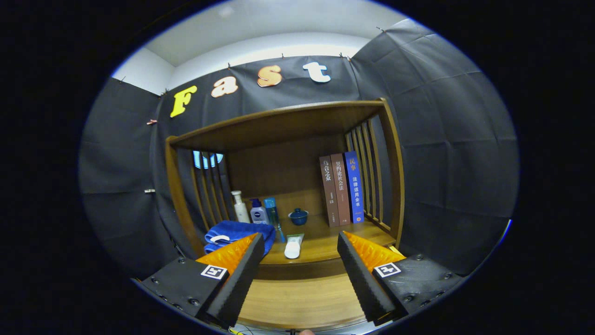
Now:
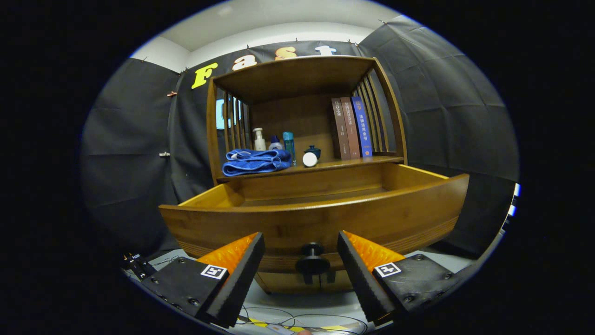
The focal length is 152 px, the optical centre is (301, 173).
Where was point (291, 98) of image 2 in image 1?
[272, 145]
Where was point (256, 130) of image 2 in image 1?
[235, 194]
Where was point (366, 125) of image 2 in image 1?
[359, 188]
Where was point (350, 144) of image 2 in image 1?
[340, 212]
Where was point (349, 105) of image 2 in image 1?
[341, 165]
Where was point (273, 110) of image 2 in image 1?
[252, 160]
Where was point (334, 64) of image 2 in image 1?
[327, 115]
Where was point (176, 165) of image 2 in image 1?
[163, 201]
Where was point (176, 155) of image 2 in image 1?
[162, 191]
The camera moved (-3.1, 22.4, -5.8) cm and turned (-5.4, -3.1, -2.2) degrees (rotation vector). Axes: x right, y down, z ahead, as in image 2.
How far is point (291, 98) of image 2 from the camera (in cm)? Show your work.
Match in image 1: (272, 145)
Lens distortion: too large to triangulate
Estimated depth: about 65.5 cm
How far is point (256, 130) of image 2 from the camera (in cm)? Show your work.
Match in image 1: (235, 194)
Lens distortion: too large to triangulate
Estimated depth: about 56.8 cm
